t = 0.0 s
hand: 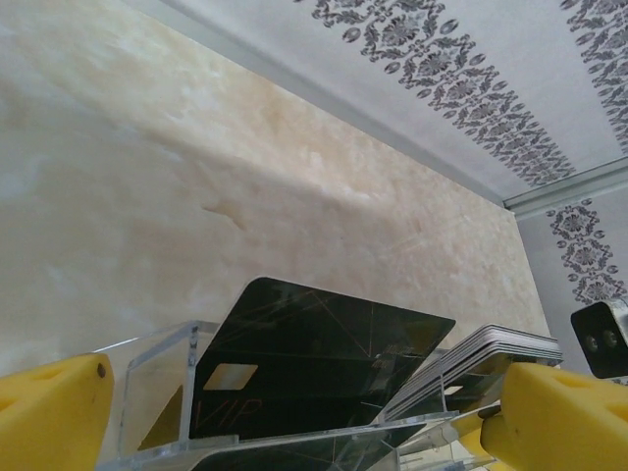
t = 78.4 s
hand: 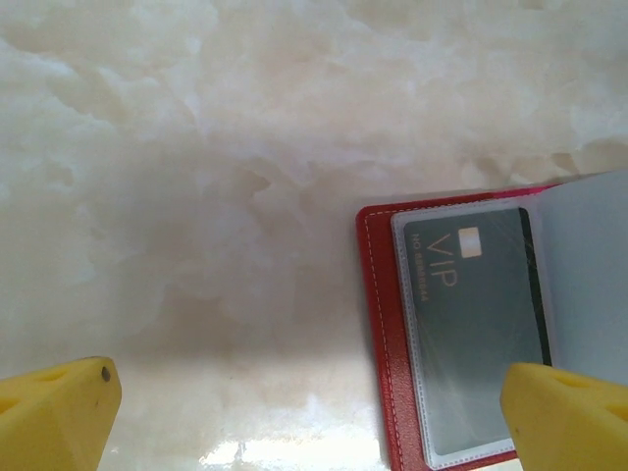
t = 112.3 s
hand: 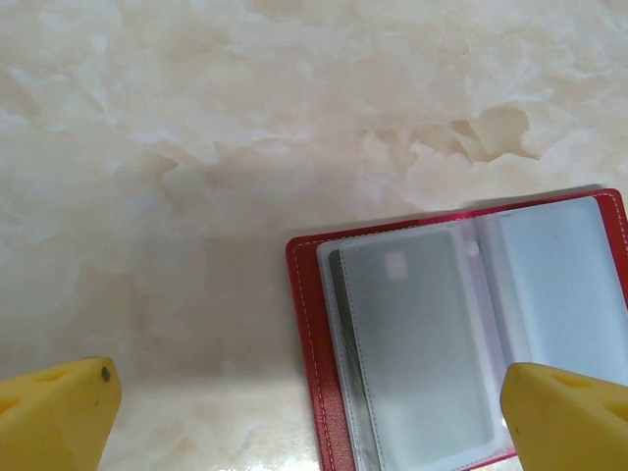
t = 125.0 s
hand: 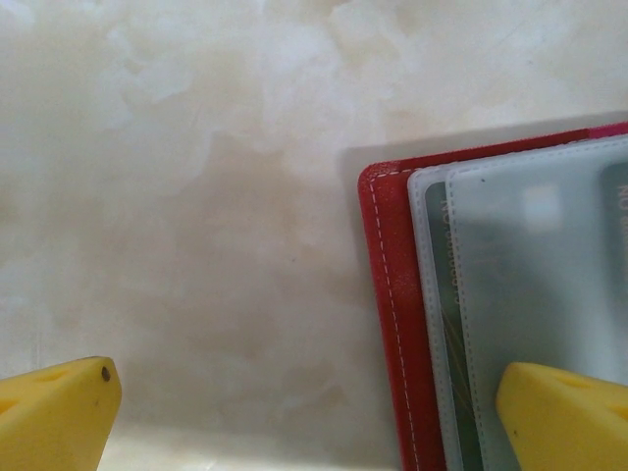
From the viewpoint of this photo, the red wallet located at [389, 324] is 9.5 centimeters away.
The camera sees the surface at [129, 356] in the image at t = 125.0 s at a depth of 10.8 centimeters.
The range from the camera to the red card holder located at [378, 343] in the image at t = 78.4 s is 14.6 centimeters.
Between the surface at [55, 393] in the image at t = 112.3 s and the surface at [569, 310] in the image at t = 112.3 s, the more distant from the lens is the surface at [569, 310] in the image at t = 112.3 s.
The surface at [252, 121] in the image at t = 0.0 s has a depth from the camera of 25.5 centimeters.
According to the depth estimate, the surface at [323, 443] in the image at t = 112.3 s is 14.7 centimeters from the camera.
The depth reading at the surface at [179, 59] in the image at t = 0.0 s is 22.6 centimeters.
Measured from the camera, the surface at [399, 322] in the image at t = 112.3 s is 15.1 centimeters away.
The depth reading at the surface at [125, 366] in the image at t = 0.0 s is 15.5 centimeters.
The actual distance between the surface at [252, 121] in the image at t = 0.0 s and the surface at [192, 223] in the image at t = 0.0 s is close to 9.3 centimeters.
